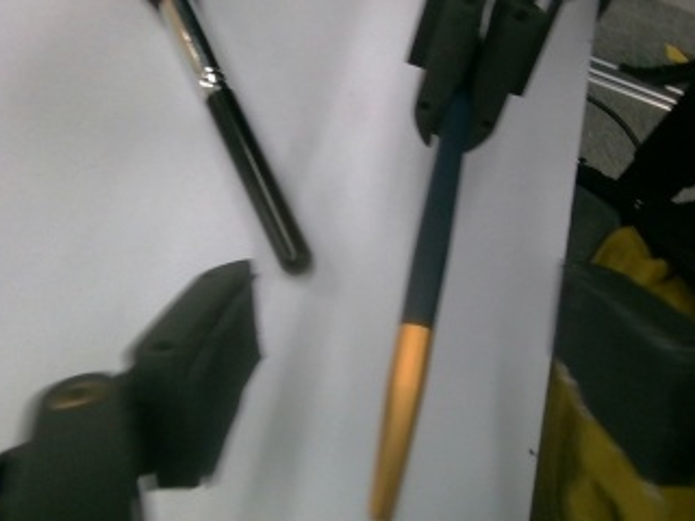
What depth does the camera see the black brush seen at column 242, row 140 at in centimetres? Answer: About 16.9 cm.
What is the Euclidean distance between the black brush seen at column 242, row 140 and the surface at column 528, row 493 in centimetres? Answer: About 15.7 cm.
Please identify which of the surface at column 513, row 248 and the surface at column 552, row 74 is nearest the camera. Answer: The surface at column 513, row 248.
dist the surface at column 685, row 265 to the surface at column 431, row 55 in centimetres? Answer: About 23.1 cm.
